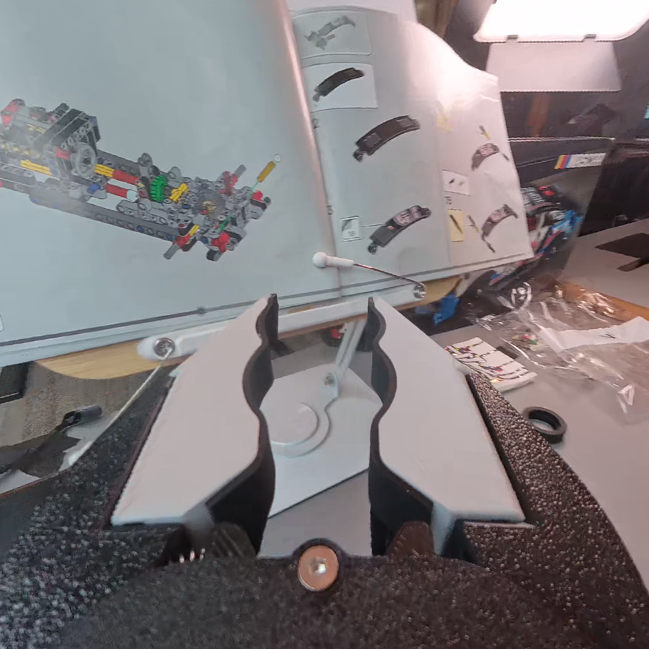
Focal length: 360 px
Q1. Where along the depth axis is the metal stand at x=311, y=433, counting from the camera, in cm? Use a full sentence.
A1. The z-distance from the camera to the metal stand at x=311, y=433 is 35.7 centimetres.

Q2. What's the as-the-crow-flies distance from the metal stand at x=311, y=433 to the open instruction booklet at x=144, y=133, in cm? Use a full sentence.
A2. The distance separating the metal stand at x=311, y=433 and the open instruction booklet at x=144, y=133 is roughly 27.8 centimetres.

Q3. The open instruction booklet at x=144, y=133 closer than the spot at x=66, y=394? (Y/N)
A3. Y.

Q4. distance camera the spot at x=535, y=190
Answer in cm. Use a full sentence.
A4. From the lens, the spot at x=535, y=190 is about 49.0 centimetres away.

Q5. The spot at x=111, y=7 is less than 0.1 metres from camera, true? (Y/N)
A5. N.

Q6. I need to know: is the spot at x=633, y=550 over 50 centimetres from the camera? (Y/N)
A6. N.

